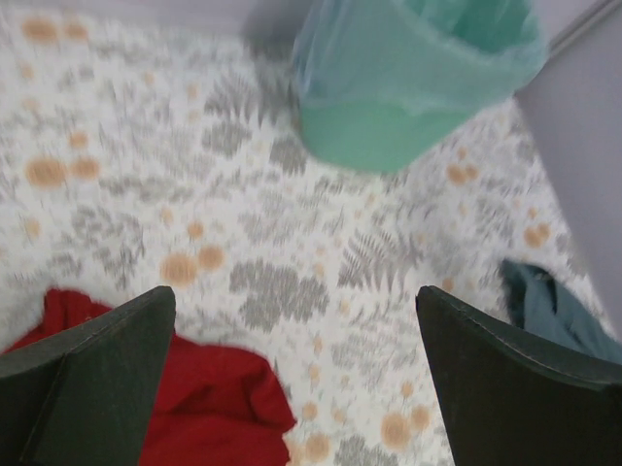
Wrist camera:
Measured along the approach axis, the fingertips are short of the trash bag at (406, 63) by 32.2 cm.
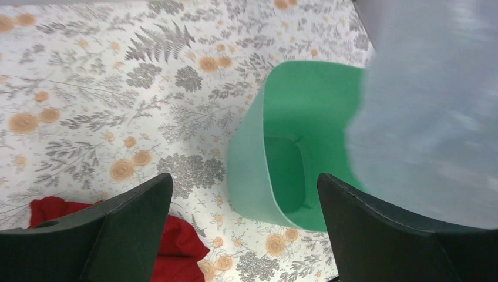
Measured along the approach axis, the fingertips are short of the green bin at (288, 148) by 27.4 cm.
